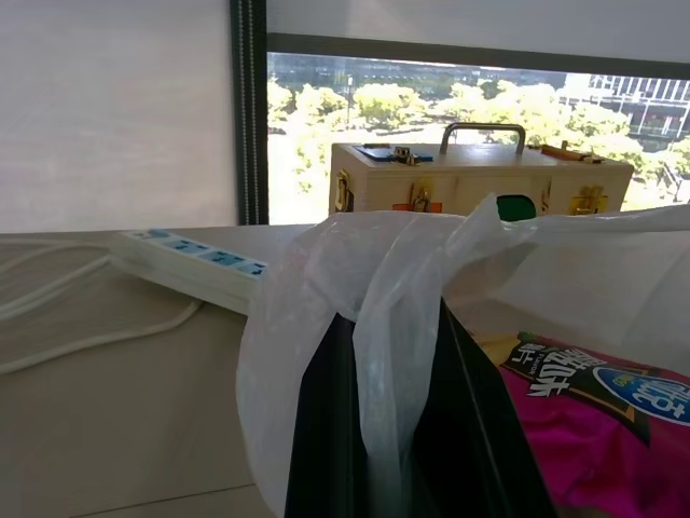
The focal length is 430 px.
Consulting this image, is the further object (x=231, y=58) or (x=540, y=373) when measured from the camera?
(x=231, y=58)

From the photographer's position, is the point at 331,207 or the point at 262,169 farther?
the point at 262,169

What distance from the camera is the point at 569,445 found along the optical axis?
0.16 metres

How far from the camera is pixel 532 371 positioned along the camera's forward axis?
0.582 feet

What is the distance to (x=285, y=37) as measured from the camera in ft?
2.30

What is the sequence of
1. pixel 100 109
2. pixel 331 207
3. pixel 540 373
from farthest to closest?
pixel 100 109
pixel 331 207
pixel 540 373

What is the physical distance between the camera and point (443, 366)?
0.213 ft

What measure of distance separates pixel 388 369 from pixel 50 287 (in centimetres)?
40.4

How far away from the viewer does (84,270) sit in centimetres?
39.3

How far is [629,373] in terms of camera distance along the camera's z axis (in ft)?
0.58

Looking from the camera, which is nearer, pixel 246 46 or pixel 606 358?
pixel 606 358

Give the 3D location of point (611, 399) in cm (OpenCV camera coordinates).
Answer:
(10.7, 5.5, 16.6)

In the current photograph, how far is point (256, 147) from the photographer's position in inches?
27.85

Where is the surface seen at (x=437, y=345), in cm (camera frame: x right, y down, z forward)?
(1.5, 1.4, 6.8)

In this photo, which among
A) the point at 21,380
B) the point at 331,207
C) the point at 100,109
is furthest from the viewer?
the point at 100,109

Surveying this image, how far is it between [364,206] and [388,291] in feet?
1.01

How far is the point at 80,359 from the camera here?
0.984 feet

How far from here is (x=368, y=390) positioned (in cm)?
6.2

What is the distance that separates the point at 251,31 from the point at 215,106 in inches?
4.89

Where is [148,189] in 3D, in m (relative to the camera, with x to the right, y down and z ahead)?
(-0.305, -0.112, 0.664)

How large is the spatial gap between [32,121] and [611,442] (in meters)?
0.72

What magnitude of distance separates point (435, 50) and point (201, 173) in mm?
480
